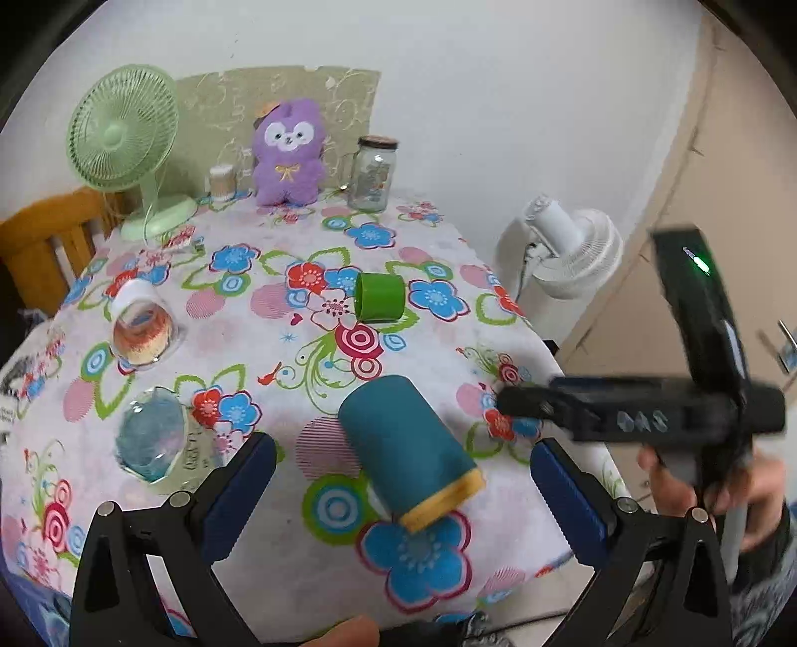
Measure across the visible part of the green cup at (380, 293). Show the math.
True size ≈ 5.1 cm
Endpoints: (380, 273), (380, 322)
Size in the image = 322 - 273 = 49 px
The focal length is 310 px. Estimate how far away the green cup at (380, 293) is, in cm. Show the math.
Depth = focal length · true size / size in the image = 310 · 5.1 / 49 = 32.3 cm
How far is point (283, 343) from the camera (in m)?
0.291
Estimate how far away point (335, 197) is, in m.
0.568
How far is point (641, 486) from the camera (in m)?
0.931
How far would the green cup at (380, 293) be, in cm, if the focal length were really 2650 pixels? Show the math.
Depth = focal length · true size / size in the image = 2650 · 5.1 / 49 = 275.8 cm
